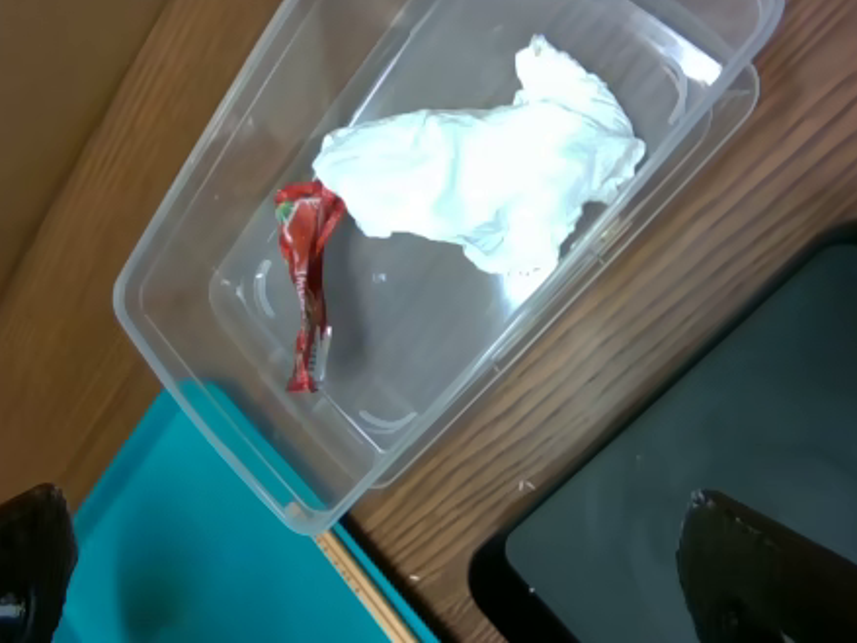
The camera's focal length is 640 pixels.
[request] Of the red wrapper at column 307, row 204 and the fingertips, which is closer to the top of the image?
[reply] the red wrapper at column 307, row 204
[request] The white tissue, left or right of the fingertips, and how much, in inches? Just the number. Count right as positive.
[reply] +2.1
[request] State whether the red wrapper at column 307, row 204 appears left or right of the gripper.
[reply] left
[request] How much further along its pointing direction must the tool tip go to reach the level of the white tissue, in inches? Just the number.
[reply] 10.2
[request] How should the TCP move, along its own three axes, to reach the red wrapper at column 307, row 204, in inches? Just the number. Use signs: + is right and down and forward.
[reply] -1.7, +1.8, +12.3
